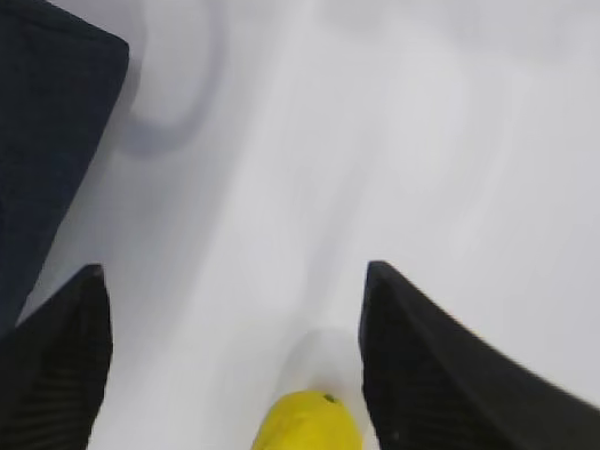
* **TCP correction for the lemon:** right: 1 inch and down: 4 inches
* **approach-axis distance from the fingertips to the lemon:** 2 inches
